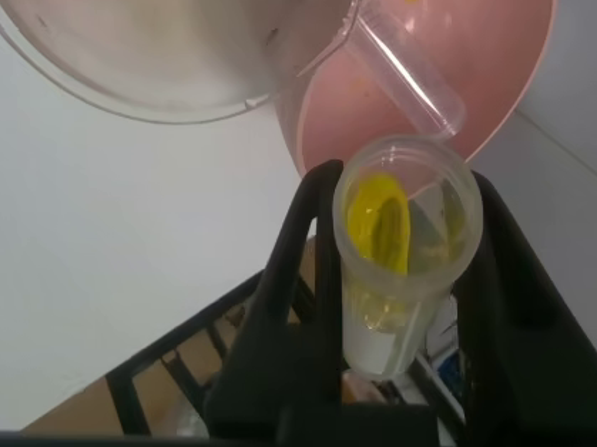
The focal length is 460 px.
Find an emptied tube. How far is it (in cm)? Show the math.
Location: (405, 70)
Endpoints: (382, 90), (423, 55)
Apparent size = √((423 − 382)² + (90 − 55)²) = 54 px
True size ≈ 3.1 cm
Depth = focal length × true size / apparent size = 460 × 3.1 / 54 = 26.4 cm
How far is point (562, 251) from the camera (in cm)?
43.8
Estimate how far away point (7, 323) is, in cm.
25.9
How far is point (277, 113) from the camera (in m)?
0.265
